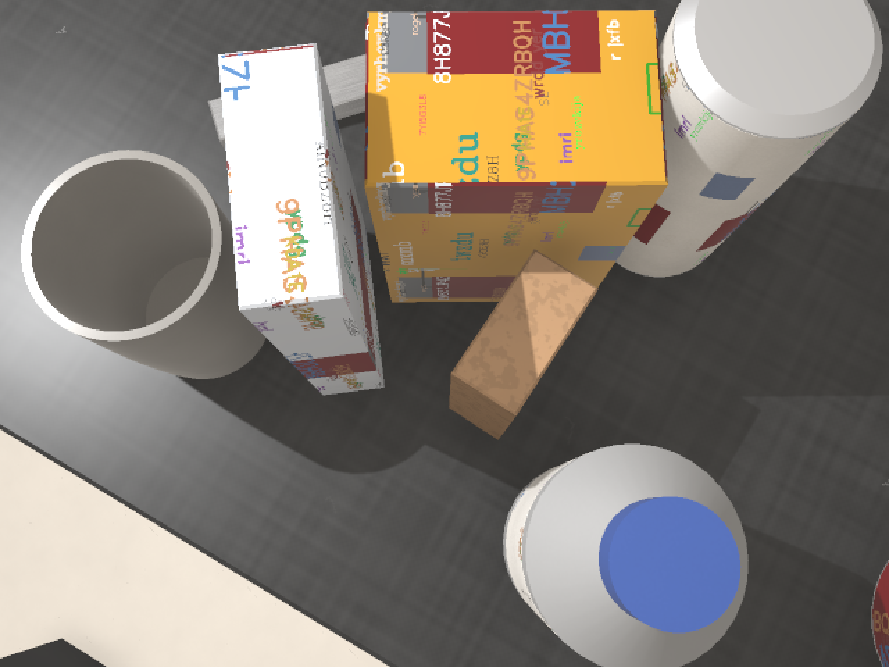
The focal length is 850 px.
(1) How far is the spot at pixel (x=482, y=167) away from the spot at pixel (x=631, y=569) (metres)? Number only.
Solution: 0.10
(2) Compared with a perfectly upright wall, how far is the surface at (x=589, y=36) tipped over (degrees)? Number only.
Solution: 90
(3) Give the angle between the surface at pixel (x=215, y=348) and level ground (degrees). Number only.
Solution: 88
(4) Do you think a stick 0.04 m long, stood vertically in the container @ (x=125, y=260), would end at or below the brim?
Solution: yes
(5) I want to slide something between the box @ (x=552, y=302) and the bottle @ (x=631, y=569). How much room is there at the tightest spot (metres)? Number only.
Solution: 0.02
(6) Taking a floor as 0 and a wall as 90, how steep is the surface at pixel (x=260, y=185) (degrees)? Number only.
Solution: 0
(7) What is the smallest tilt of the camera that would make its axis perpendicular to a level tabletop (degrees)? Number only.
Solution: 12
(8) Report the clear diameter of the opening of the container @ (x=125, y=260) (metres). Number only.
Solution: 0.05
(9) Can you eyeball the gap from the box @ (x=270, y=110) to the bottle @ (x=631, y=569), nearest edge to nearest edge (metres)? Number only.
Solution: 0.07
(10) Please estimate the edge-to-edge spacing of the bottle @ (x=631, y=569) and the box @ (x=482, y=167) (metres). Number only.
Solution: 0.06
